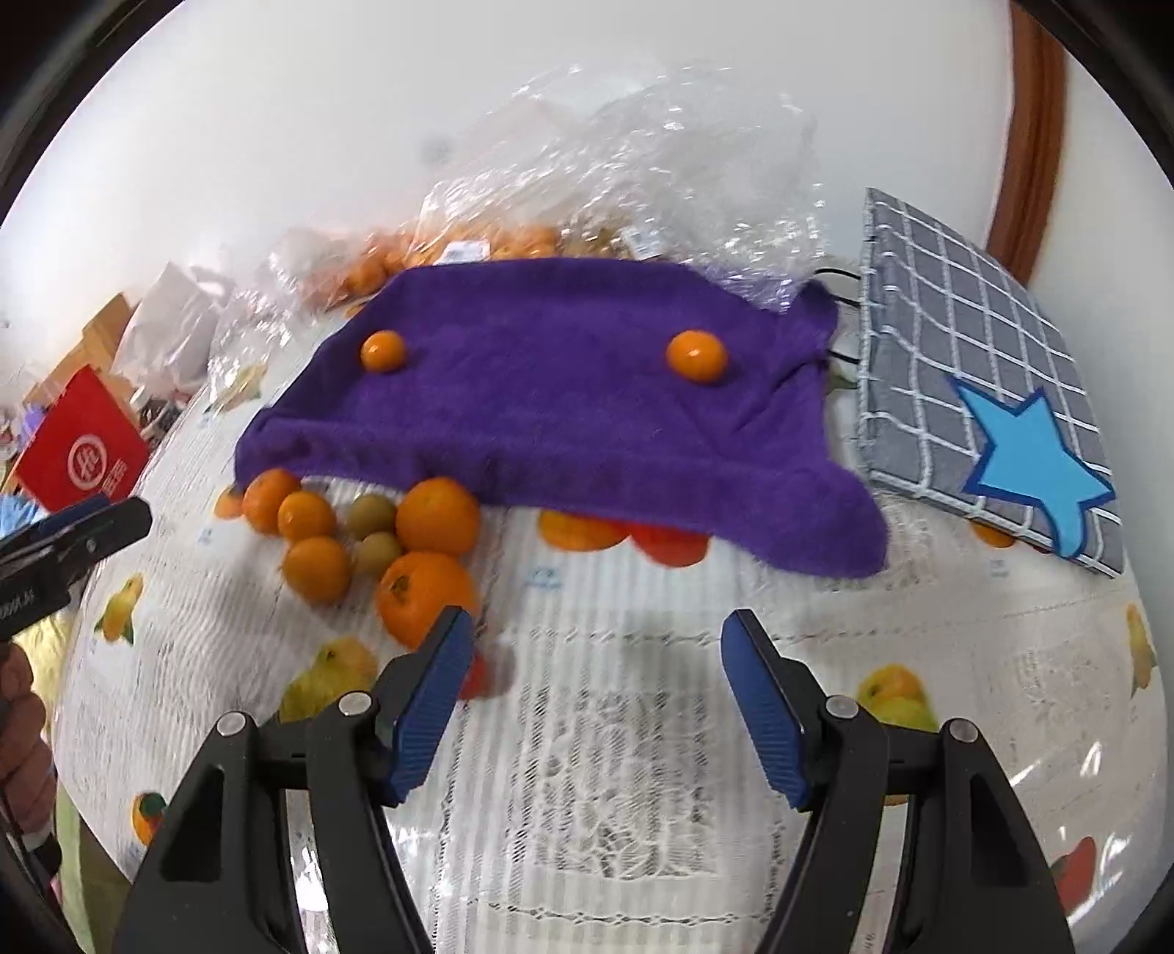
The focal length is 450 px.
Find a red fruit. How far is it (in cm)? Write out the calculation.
Pixel: (670, 548)
Opposite edges: (632, 540), (705, 554)
Apparent span = √((705 - 632)² + (554 - 540)²) = 74 px
Actual span ≈ 3.5 cm
Distance = focal length × actual span / apparent span = 450 × 3.5 / 74 = 21.3 cm
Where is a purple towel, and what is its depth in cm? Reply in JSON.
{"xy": [536, 389], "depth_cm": 27.3}
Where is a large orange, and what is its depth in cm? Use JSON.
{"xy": [271, 488], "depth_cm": 21.0}
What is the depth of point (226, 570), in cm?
20.9
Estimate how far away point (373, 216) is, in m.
0.43
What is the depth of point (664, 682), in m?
0.17
